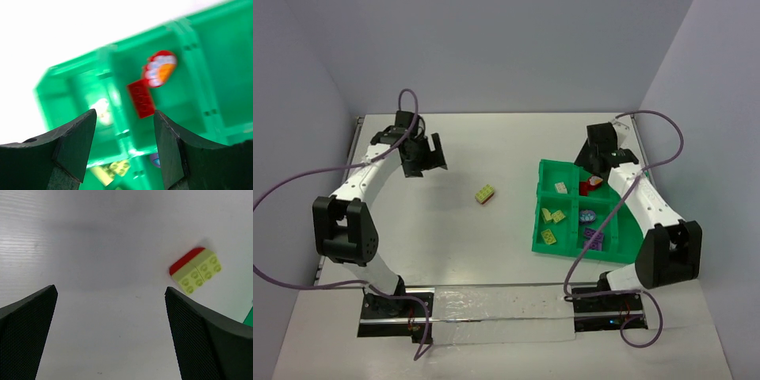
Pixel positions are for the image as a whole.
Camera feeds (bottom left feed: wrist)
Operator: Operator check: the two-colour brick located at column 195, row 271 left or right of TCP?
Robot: right
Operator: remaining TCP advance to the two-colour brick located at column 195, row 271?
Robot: 8.8 cm
